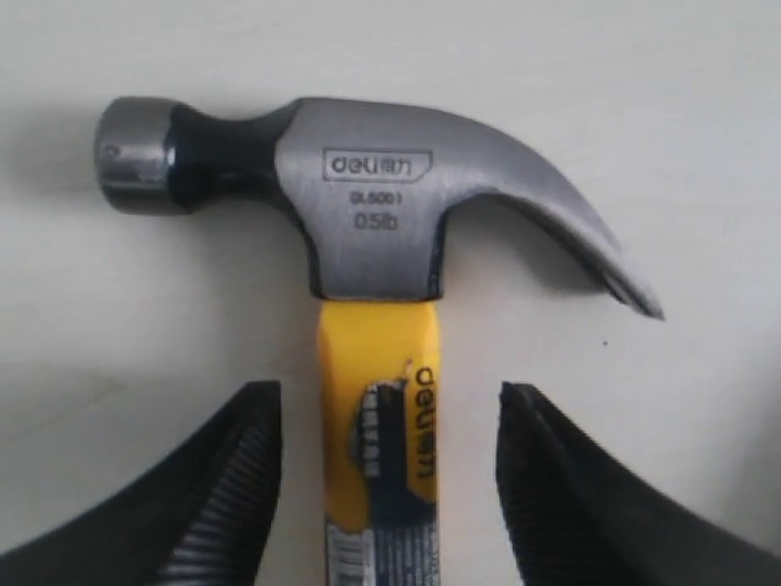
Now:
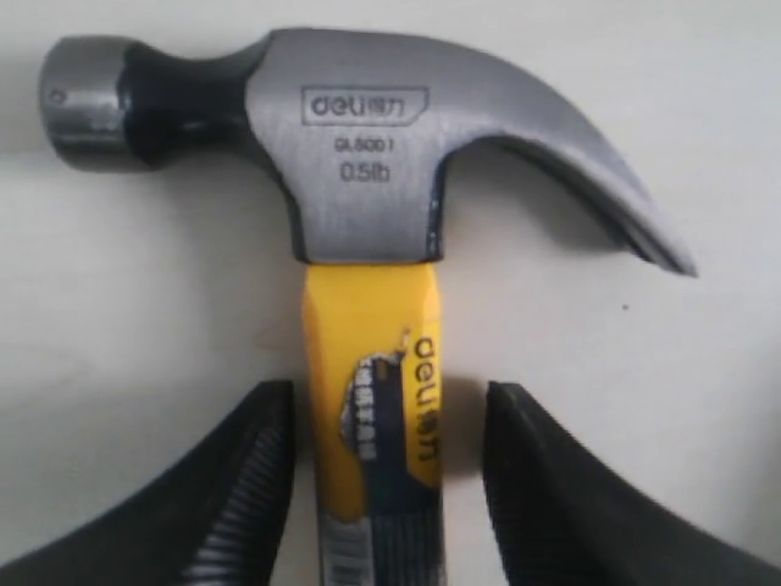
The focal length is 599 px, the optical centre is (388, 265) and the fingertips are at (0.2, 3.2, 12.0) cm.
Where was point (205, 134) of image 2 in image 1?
[236, 184]
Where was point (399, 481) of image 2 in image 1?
[400, 497]
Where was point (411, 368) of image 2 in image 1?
[413, 394]
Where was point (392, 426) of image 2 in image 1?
[394, 446]
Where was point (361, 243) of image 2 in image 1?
[371, 282]
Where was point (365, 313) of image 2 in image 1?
[373, 344]
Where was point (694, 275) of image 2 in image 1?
[662, 318]
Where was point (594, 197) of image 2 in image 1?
[575, 247]
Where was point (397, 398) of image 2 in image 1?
[399, 421]
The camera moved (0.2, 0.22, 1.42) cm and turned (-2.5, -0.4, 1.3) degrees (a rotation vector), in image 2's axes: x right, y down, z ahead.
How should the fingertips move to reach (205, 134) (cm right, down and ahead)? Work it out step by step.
In image 1: (236, 184)
Lens distortion: small
Corrected for the turn = (236, 184) rotated by (2.5, 0.4, -1.3) degrees = (237, 161)
Disparity in x = 237 - 205 = 32 px
Pixels from centre = 237 - 388 = -151 px
Depth = (focal length · move right - pixels from centre · move ahead) / disparity = (599 · 0.2 - (-151) · 1.42) / 32 = (119.8 - (-214.42)) / 32 = 334.22 / 32 = 10.4 cm
Right of the camera = (x - centre x) · depth / focal length = (205 - 388) · 10.4 / 599 = -3.2 cm
Down from the camera = (y - centre y) · depth / focal length = (134 - 265) · 10.4 / 599 = -2.3 cm
From the fingertips = (right, down, depth) - fingertips = (-3.2, -2.3, 10.4) - (0.2, 3.2, 12.0) = (-3.4, -5.5, -1.6) cm
Between the fingers? no
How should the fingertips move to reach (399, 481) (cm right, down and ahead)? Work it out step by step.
In image 1: (400, 497)
Lens distortion: small
Corrected for the turn = (400, 497) rotated by (2.5, 0.4, -1.3) degrees = (409, 467)
Disparity in y = 467 - 481 = -14 px
Pixels from centre = 467 - 265 = 202 px
Depth = (focal length · move down - pixels from centre · move ahead) / disparity = (599 · 0.22 - 202 · 1.42) / (-14) = (131.78 - 286.84) / (-14) = -155.06 / (-14) = 11.1 cm
Right of the camera = (x - centre x) · depth / focal length = (399 - 388) · 11.1 / 599 = 0.2 cm
Down from the camera = (y - centre y) · depth / focal length = (481 - 265) · 11.1 / 599 = 4.0 cm
From the fingertips = (right, down, depth) - fingertips = (0.2, 4.0, 11.1) - (0.2, 3.2, 12.0) = (0.0, 0.8, -0.9) cm
Between the fingers? yes
